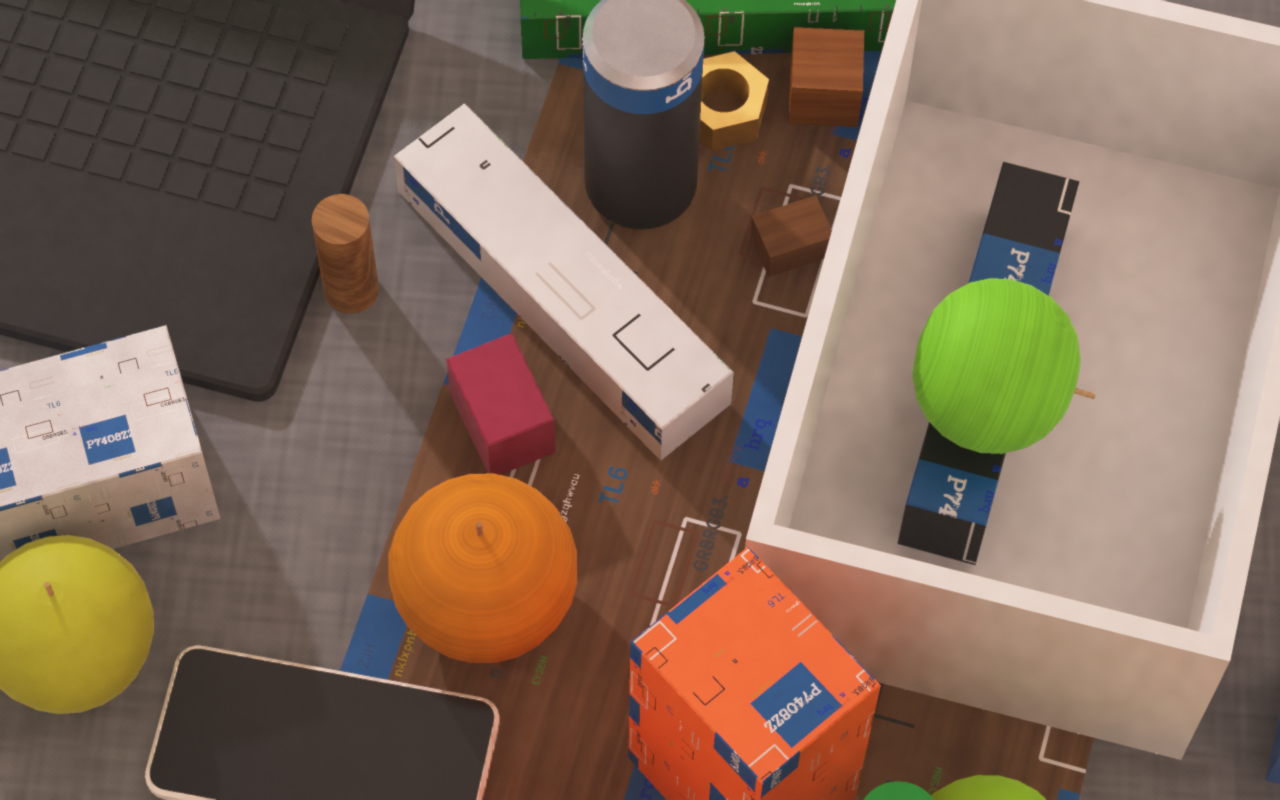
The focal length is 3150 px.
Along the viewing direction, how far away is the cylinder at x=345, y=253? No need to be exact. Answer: 141 centimetres.
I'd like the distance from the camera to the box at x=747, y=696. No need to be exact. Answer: 123 centimetres.
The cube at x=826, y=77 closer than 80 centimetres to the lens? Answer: No.
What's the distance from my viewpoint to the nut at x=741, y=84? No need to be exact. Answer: 150 centimetres.
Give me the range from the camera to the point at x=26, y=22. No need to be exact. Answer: 151 centimetres.
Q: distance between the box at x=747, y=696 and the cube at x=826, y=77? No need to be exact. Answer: 37 centimetres.
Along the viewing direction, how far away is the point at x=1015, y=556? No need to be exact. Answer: 141 centimetres.
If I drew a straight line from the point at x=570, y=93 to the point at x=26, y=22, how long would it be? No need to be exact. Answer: 26 centimetres.
